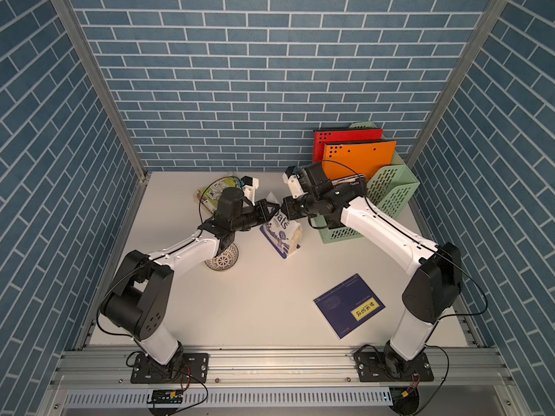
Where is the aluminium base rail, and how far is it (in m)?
(230, 369), 0.762 m
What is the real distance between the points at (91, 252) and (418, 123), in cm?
127.0
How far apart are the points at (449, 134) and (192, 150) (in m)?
0.986
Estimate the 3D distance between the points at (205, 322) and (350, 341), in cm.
43.3
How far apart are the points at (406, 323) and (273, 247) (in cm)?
49.6
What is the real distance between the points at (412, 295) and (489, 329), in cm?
56.2
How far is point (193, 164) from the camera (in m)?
1.236
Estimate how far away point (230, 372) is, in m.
0.757
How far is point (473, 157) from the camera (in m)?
0.868
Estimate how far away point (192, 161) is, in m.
1.227
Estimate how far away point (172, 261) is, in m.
0.506
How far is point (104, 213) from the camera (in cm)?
98.4
